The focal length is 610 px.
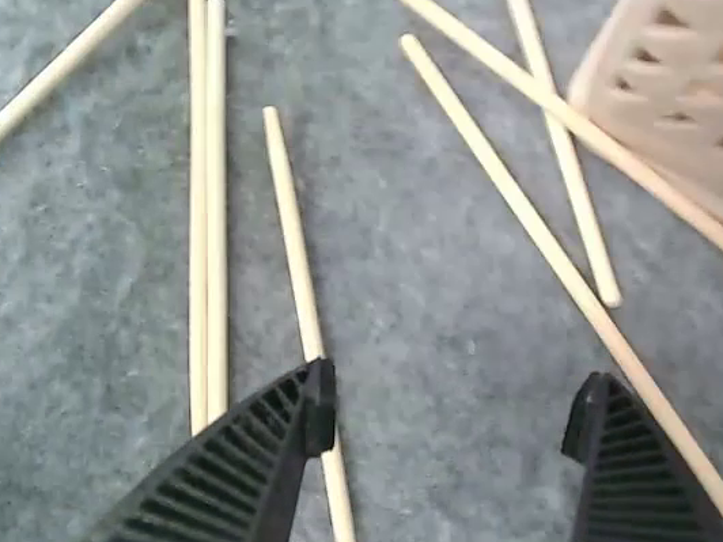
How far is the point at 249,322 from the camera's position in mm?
194

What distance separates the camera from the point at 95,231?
20.5cm

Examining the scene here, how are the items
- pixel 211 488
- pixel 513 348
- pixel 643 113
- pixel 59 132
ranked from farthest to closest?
pixel 59 132 → pixel 513 348 → pixel 643 113 → pixel 211 488

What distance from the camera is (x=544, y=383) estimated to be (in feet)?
0.599

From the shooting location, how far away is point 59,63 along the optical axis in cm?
21.4

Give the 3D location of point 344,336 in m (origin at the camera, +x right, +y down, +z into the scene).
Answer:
(-0.005, 0.020, 0.191)

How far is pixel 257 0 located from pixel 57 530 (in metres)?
0.183

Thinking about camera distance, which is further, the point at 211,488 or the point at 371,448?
the point at 371,448

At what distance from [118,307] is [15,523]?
7.3 centimetres

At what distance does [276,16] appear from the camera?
213mm

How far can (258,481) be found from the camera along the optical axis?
0.096 meters

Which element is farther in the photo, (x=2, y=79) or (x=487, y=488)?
(x=2, y=79)

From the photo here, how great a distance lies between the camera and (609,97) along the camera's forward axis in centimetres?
17.1

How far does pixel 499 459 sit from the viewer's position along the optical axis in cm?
18.0

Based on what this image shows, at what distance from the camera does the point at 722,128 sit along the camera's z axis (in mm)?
151

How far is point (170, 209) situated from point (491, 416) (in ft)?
0.399

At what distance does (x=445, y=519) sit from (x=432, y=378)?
4.1cm

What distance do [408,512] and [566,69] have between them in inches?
5.85

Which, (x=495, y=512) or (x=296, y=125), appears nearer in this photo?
(x=495, y=512)

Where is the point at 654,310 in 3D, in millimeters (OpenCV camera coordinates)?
(89, 12, 183)

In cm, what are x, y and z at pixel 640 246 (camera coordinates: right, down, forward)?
(8.6, -0.8, 18.7)

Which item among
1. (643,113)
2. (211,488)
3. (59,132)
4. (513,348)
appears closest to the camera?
(211,488)

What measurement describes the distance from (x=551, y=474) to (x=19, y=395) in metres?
0.166
